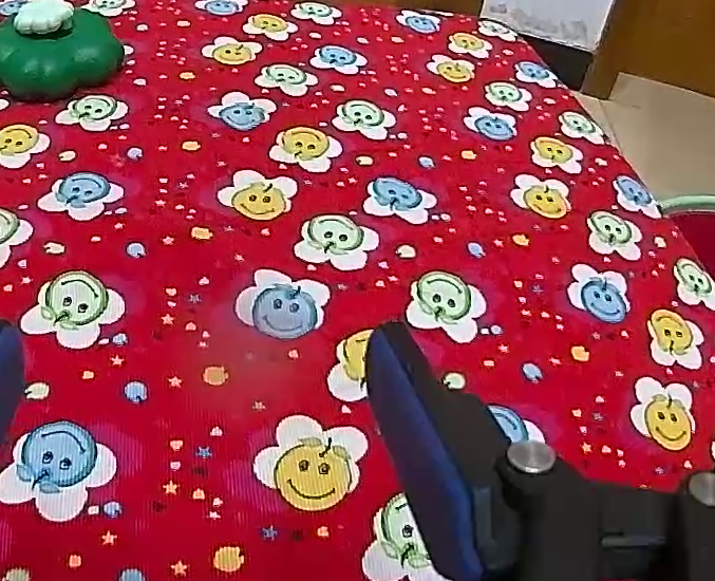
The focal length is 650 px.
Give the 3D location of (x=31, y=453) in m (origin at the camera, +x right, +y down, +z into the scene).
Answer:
(-0.106, 0.060, 0.197)

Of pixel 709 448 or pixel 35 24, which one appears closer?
pixel 709 448

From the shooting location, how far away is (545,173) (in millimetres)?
374

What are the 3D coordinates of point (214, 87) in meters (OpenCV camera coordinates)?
(-0.085, -0.122, 0.371)

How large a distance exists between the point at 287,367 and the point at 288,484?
0.050m

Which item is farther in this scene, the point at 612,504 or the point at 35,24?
the point at 35,24

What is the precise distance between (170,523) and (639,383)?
0.205 m

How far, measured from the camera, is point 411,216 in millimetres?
323

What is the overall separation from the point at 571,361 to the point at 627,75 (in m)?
1.926

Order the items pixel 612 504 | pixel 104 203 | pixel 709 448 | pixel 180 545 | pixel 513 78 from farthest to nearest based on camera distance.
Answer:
pixel 513 78 > pixel 104 203 > pixel 709 448 > pixel 180 545 > pixel 612 504

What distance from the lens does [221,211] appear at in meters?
0.299

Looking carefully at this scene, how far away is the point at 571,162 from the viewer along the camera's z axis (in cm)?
38.9

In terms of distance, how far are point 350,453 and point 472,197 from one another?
17.2 cm

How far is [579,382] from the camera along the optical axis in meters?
0.271

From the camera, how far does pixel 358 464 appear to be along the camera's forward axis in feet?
0.737

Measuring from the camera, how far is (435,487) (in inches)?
3.48

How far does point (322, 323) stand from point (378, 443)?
2.25 inches

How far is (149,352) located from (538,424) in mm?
156

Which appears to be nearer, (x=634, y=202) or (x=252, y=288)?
(x=252, y=288)

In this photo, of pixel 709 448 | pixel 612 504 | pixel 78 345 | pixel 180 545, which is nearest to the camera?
pixel 612 504

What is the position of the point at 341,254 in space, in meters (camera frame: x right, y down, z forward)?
(-0.007, -0.016, 0.295)

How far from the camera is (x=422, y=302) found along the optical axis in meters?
0.286

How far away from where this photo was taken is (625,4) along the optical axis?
5.044 ft
